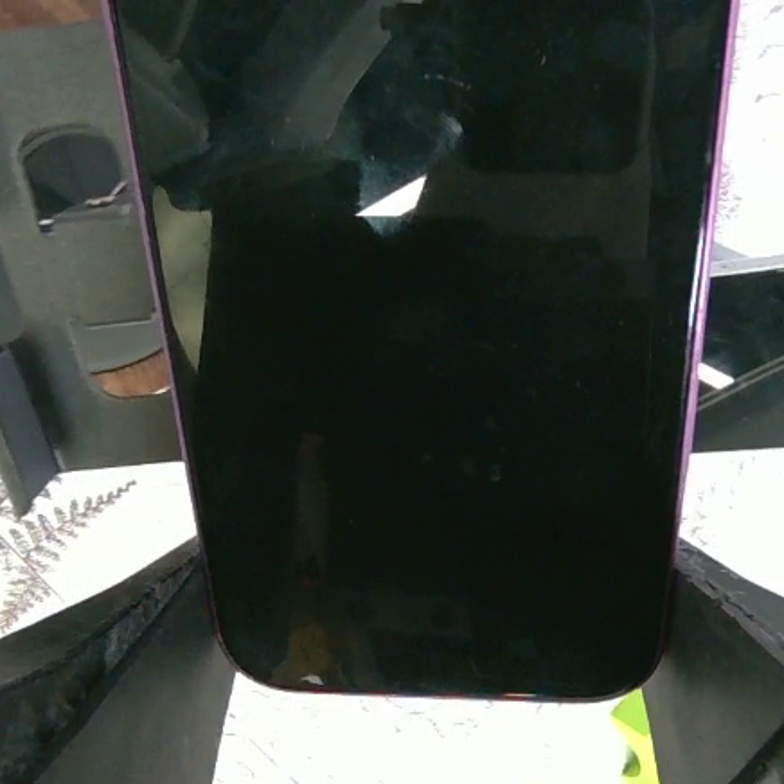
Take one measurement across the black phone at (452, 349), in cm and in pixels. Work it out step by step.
Physical span: about 6.8 cm
Opposite edges: (169, 349), (698, 349)
Apparent span = 698 - 169 = 529 px
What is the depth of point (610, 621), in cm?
11.4
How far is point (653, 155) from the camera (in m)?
0.09
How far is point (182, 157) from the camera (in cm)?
9.0
